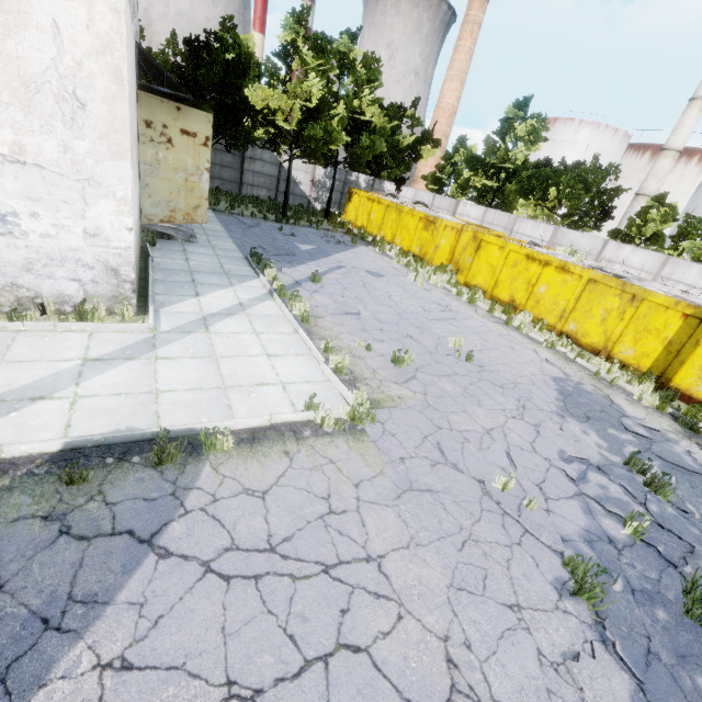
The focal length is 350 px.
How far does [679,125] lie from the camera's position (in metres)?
38.1

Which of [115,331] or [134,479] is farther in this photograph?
[115,331]

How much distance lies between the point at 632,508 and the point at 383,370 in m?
4.81

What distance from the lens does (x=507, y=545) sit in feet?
14.6

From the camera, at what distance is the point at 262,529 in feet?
12.7

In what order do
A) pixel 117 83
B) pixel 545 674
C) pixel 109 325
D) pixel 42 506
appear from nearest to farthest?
pixel 545 674, pixel 42 506, pixel 117 83, pixel 109 325

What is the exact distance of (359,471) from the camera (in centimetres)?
496

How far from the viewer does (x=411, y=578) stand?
3773 mm

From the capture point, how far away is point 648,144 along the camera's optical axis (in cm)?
7181

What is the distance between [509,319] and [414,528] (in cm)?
1073

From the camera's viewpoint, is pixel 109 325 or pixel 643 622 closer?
pixel 643 622

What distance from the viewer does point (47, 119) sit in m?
5.33

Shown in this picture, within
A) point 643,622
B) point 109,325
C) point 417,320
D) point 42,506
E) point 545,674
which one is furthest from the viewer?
point 417,320

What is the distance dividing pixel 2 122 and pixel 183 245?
7404 millimetres

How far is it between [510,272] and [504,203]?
1632 cm

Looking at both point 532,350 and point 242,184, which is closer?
point 532,350

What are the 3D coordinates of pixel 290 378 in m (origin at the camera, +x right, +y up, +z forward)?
(-1.14, -0.53, 6.60)

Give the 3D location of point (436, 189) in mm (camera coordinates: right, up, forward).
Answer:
(8371, 15931, 34562)

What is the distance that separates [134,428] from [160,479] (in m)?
1.00

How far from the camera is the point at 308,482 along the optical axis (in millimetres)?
4582

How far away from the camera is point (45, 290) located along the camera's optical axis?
6383 millimetres

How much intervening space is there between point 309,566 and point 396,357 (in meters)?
5.49

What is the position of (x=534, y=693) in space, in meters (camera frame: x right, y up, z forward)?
(1.63, -3.04, 3.12)
